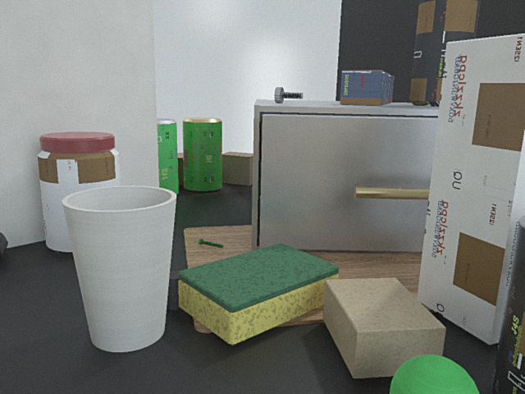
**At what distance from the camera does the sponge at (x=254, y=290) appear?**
Roughly 308 mm.

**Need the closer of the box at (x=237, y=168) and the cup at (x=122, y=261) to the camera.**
That would be the cup.

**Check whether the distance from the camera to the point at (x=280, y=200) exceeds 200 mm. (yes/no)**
Yes.

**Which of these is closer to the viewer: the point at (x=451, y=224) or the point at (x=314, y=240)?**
Looks like the point at (x=451, y=224).

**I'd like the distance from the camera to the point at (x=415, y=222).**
About 450 mm.

